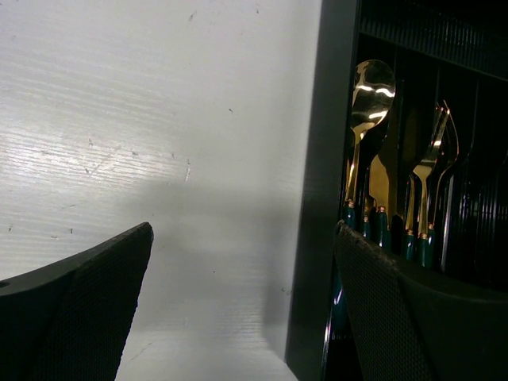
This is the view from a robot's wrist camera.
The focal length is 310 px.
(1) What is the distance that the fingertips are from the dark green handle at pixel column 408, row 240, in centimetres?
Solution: 17.3 centimetres
